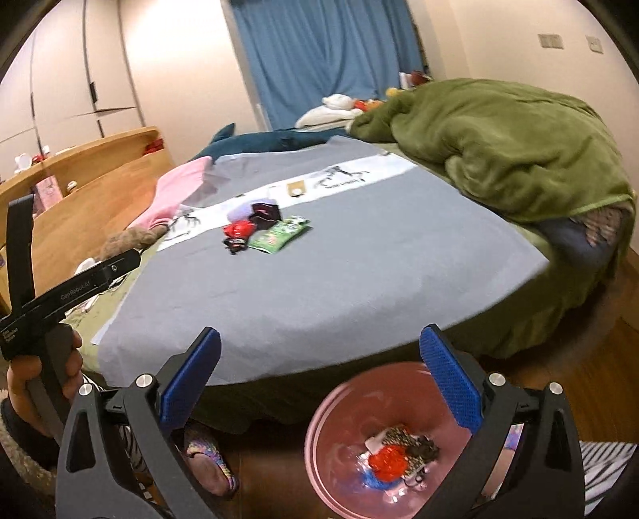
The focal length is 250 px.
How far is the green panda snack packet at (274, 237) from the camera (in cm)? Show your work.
Physical size ≈ 13.5 cm
Edges: (253, 248), (309, 221)
Size in the image = √((309 - 253)² + (248 - 221)²) = 62 px
Distance = focal length · physical size / size in the image = 250 · 13.5 / 62 = 54.4 cm
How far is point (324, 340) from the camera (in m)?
0.309
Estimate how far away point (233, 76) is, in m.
1.185
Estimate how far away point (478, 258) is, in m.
0.307
